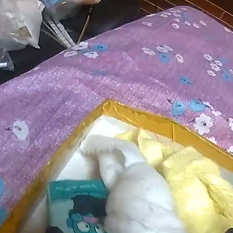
I'd like to know how much farther the surface at x=60, y=115 is than the teal cartoon packet at x=86, y=228 from where the camera is. Reply in plain English. -> I'd say 11.9 cm.
How far away from the viewer does the purple flowered tablecloth at x=156, y=71 sit? Reply in plain English. -> Maybe 38.9 cm.
What's the depth to the white rolled terry towel at x=147, y=228? Reply in plain English. -> The depth is 12.3 cm.
Quick one: the surface at x=216, y=114 nearer the lens than the surface at x=161, y=222? Answer yes or no. -> no
Estimate the distance from the camera to the surface at x=100, y=77. Reply in plain English. -> The depth is 30.7 cm.
Checking: how far is the surface at x=159, y=225 from my camera right now? Reply in plain English. -> Approximately 12.5 cm.
